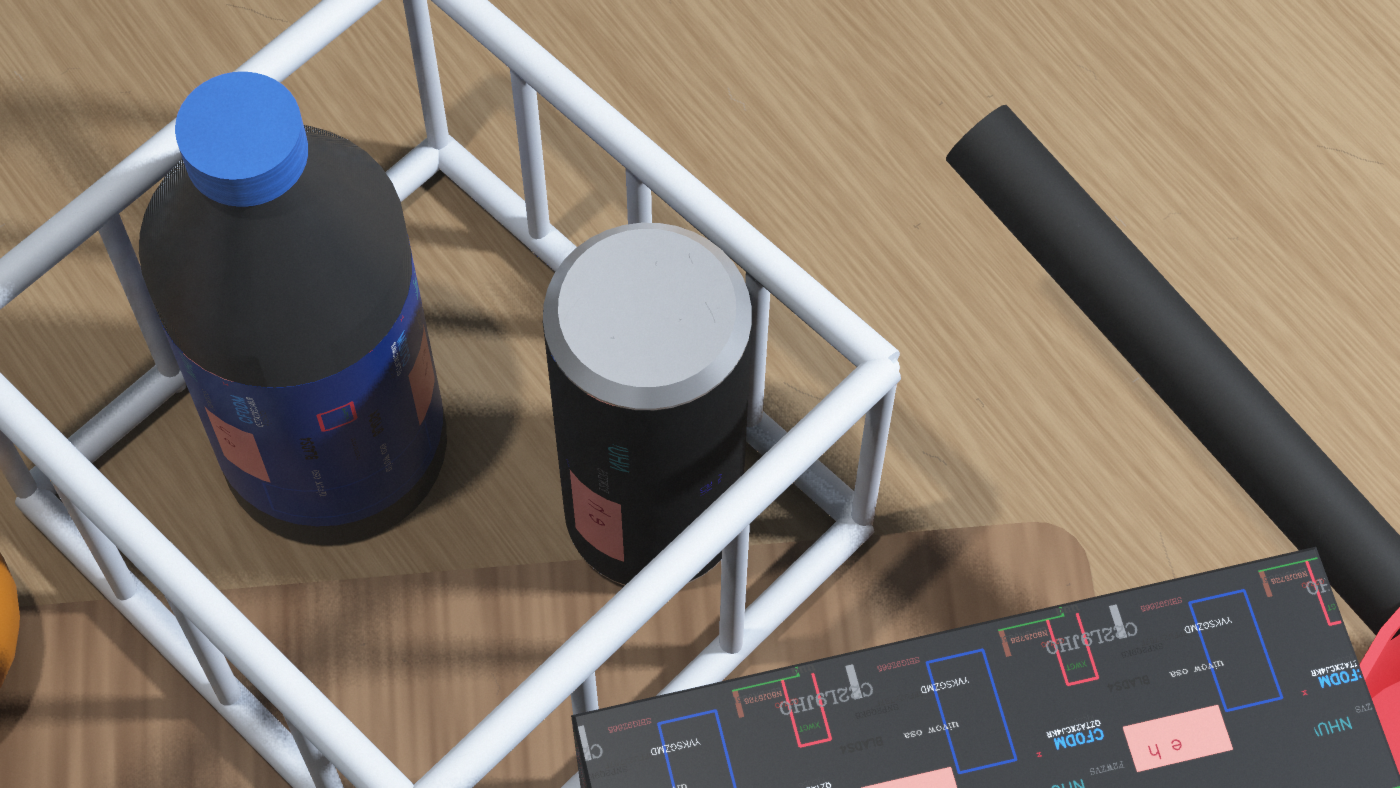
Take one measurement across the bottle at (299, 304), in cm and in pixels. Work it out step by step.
True size ≈ 6.7 cm
Edges: (174, 354), (412, 259)
Apparent size = √((412 − 174)² + (354 − 259)²) = 256 px
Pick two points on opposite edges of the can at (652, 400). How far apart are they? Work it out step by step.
True size ≈ 5.1 cm
Edges: (553, 412), (748, 390)
Apparent size = √((748 − 553)² + (412 − 390)²) = 196 px
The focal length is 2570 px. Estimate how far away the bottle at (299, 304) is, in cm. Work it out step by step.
Distance from the camera = focal length × true size / apparent size = 2570 × 6.7 / 256 = 67.3 cm
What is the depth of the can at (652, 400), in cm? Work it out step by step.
Distance from the camera = focal length × true size / apparent size = 2570 × 5.1 / 196 = 66.9 cm
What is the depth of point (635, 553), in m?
0.728
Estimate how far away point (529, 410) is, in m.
0.784
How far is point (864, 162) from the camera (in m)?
0.822
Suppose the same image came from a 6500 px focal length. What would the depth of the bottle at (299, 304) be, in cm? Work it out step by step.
Distance from the camera = focal length × true size / apparent size = 6500 × 6.7 / 256 = 170.1 cm
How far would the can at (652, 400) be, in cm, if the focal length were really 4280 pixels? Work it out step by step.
Distance from the camera = focal length × true size / apparent size = 4280 × 5.1 / 196 = 111.4 cm
